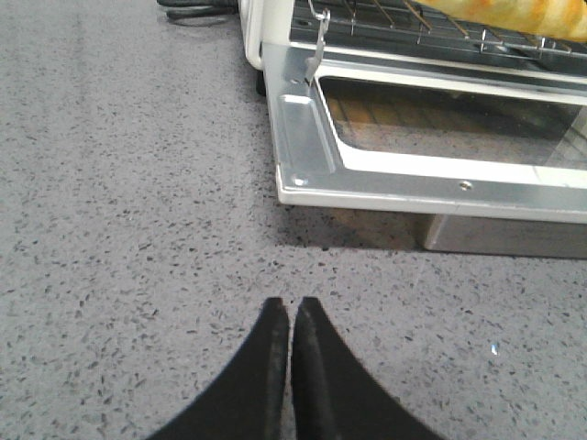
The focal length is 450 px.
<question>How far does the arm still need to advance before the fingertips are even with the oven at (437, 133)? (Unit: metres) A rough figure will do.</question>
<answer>approximately 0.21 metres</answer>
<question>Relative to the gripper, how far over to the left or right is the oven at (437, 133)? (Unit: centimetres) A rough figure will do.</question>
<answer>10 centimetres to the right</answer>
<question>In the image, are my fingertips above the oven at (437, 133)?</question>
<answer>no</answer>
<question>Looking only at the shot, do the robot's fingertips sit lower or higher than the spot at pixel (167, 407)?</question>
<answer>higher</answer>
